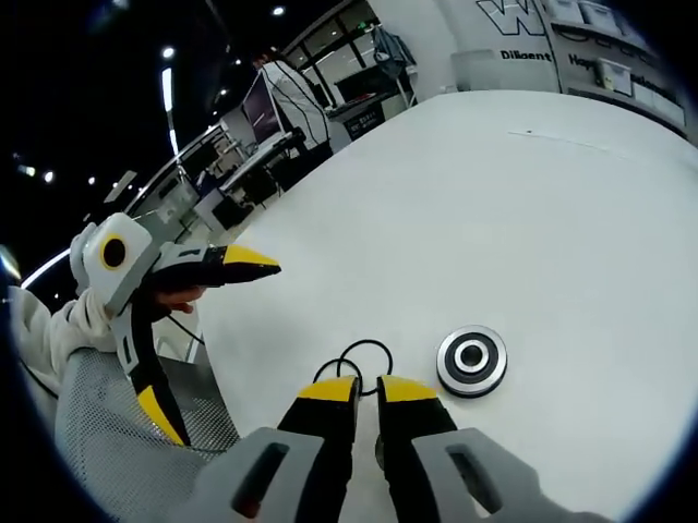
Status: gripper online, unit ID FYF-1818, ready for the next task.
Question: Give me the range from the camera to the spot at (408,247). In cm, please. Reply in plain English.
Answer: Somewhere near 22.1 centimetres.

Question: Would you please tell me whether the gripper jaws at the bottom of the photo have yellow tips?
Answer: Yes, the gripper jaws at the bottom have yellow tips.

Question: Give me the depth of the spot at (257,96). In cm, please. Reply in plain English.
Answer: I'd estimate 55.2 centimetres.

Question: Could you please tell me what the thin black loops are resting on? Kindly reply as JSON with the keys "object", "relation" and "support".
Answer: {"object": "thin black loops", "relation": "on", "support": "white table"}

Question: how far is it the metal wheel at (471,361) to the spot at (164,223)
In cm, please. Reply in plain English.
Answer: Close to 575.5 centimetres.

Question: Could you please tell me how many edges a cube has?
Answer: 12 edges

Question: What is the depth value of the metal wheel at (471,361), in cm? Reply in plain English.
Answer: About 11.0 centimetres from the camera.

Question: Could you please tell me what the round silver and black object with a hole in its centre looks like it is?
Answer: It looks like a ball bearing or a small bearing wheel.

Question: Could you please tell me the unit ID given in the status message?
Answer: FYF-1818

